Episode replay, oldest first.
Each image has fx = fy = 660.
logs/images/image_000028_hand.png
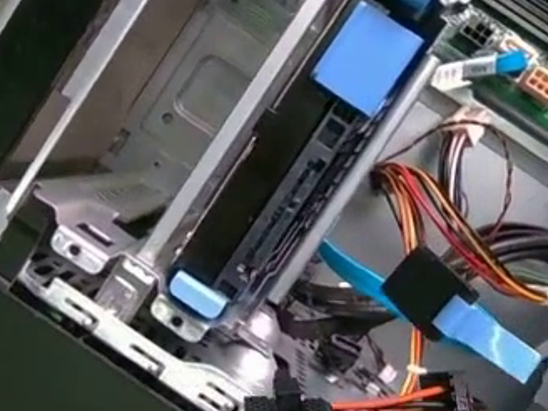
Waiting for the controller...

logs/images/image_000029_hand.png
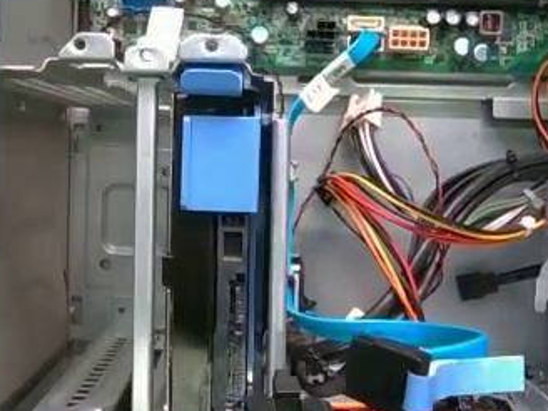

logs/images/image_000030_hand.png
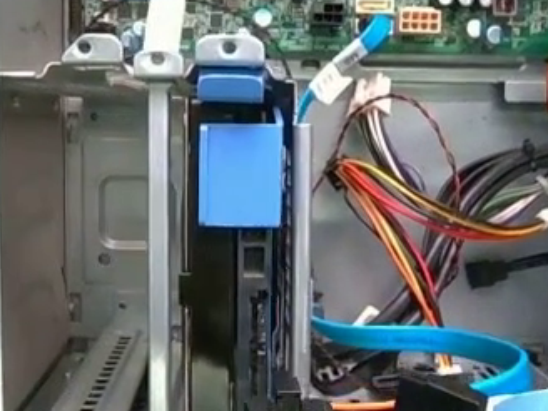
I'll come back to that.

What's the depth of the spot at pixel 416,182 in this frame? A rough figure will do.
29 cm
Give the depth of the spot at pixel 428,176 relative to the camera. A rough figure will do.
32 cm
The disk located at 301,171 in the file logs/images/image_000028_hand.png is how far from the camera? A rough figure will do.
19 cm
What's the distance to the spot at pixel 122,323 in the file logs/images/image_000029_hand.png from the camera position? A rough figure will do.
34 cm
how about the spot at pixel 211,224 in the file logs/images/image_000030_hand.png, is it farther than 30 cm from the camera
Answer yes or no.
no
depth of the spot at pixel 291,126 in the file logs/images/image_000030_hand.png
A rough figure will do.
18 cm
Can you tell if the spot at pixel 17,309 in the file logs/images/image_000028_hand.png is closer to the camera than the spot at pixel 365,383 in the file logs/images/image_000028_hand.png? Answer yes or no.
yes
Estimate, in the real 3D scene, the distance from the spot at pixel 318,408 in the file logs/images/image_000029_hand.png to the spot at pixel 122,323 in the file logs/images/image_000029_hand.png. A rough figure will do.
21 cm
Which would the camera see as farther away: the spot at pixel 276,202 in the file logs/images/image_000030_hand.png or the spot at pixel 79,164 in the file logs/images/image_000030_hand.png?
the spot at pixel 79,164 in the file logs/images/image_000030_hand.png
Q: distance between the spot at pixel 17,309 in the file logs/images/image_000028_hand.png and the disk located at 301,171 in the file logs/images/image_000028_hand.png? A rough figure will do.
9 cm
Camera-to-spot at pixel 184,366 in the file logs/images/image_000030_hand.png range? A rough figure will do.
18 cm
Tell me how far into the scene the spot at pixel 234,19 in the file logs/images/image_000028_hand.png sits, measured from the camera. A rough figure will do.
34 cm
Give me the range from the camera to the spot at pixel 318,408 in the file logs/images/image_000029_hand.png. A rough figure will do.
14 cm
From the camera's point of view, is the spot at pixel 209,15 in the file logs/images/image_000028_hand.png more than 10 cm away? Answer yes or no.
yes
